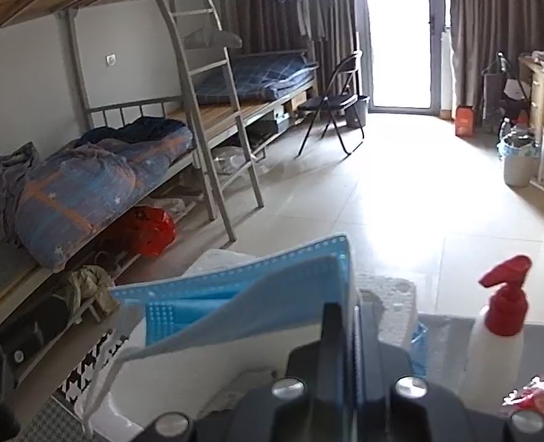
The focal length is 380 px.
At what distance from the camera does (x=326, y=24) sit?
127.39 inches

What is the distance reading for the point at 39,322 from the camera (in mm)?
141

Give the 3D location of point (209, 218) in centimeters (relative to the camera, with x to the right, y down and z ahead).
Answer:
(-37.4, -1.4, 224.6)

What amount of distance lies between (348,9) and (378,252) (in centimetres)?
252.3

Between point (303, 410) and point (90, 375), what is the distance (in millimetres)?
442

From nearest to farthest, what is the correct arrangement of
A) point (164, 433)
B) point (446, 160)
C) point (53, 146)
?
1. point (164, 433)
2. point (53, 146)
3. point (446, 160)

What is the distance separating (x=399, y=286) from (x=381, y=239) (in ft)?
5.496

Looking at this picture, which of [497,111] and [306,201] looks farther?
[497,111]

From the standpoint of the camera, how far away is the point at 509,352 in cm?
19.6

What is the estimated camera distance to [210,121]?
91.73 inches

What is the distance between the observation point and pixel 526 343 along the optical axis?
13.35 inches

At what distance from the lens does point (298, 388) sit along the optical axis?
7.8 centimetres

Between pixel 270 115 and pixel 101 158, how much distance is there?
188.8 cm

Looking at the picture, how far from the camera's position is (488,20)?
258.4cm

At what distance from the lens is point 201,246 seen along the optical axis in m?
1.993

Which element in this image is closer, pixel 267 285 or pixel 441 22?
pixel 267 285

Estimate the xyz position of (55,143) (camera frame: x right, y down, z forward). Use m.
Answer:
(-1.466, -0.492, 2.176)

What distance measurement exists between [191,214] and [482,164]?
2022mm

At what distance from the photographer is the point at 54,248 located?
44.91 inches

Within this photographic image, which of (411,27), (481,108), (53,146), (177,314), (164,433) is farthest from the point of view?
(411,27)

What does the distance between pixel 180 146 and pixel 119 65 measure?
1.264m

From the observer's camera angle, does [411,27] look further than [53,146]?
Yes

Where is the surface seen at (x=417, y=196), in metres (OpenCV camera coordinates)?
(0.863, -0.145, 2.137)
